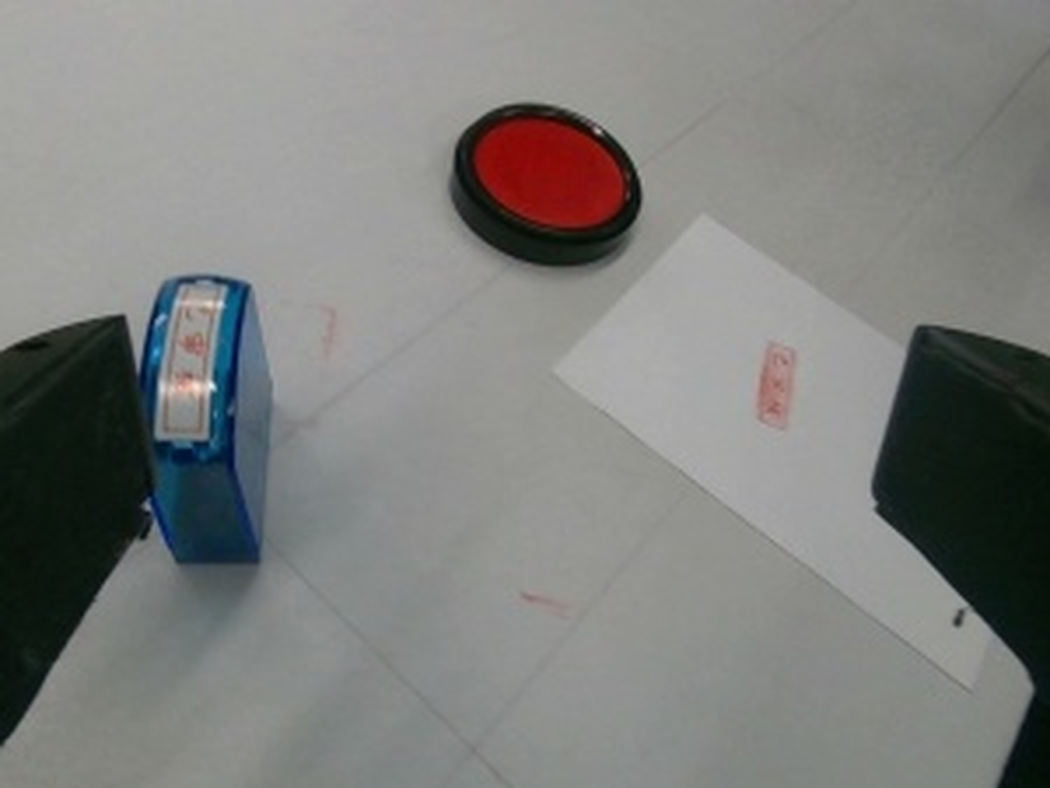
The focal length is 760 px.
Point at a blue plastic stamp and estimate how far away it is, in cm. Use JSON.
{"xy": [208, 376], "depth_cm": 15.0}
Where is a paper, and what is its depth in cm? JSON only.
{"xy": [726, 362], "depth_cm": 25.5}
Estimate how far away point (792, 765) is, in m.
0.190
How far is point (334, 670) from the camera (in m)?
0.182
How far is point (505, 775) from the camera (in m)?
0.177
